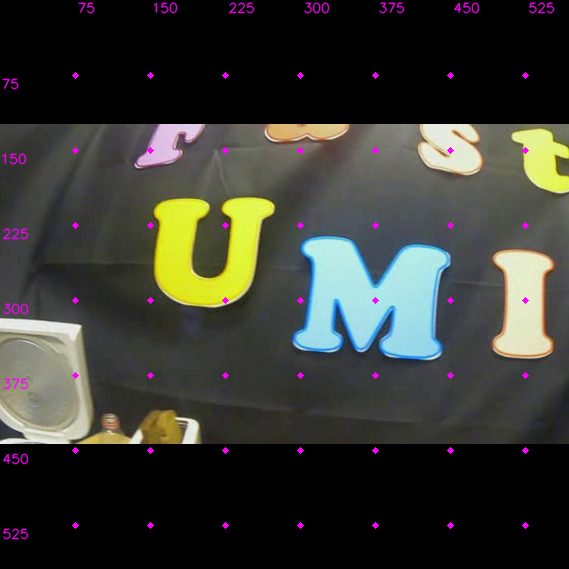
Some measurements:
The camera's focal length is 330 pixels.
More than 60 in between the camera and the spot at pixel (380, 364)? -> no
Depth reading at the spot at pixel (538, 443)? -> approx. 22.0 in
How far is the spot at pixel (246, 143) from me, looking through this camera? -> approx. 34.4 in
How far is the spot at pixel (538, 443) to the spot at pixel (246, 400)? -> approx. 31.1 in
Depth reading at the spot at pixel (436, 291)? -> approx. 27.8 in
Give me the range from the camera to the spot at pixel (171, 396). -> approx. 31.8 in
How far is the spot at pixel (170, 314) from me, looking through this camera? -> approx. 33.1 in
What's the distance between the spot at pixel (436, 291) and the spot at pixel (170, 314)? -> approx. 26.8 in
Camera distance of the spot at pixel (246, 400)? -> approx. 30.1 in
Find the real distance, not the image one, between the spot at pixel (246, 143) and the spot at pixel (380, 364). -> approx. 30.6 in
